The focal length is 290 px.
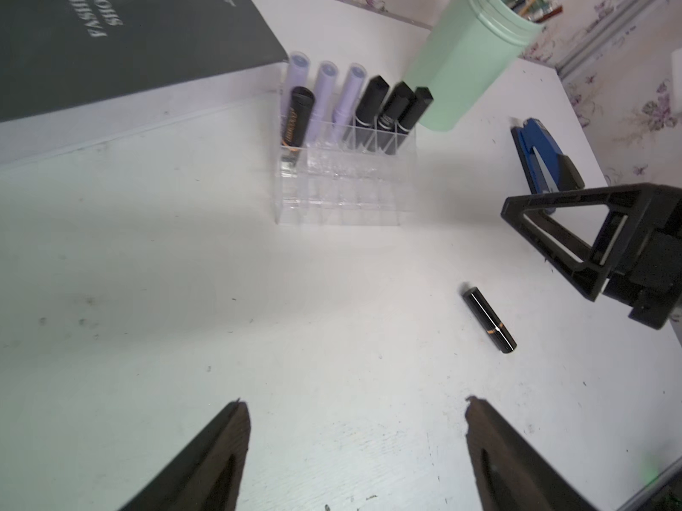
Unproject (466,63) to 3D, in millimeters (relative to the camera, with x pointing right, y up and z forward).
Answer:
(149, 212, 326)

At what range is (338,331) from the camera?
0.28 m

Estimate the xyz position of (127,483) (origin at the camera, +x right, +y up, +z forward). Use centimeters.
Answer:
(-14.3, -14.4, 20.5)

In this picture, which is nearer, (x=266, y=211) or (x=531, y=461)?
(x=531, y=461)

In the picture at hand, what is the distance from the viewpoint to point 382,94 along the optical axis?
25.7 cm

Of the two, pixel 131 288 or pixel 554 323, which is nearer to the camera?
pixel 131 288

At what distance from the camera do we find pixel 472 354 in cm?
32.1

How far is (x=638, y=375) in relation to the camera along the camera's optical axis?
40.6 cm

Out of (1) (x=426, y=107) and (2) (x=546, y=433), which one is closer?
(1) (x=426, y=107)

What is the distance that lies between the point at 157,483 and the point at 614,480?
20.11 inches

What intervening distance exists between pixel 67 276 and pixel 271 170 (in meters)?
0.18

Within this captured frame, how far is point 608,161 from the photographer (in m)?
0.62

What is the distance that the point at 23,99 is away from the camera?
0.712ft

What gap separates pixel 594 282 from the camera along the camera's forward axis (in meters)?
0.16

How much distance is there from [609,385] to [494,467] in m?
0.47

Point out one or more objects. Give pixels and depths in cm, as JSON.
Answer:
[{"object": "white table", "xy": [133, 310], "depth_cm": 23.5}, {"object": "organizer", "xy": [340, 208], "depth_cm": 31.9}]

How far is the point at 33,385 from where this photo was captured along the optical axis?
0.674ft

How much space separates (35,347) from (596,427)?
57.5 cm
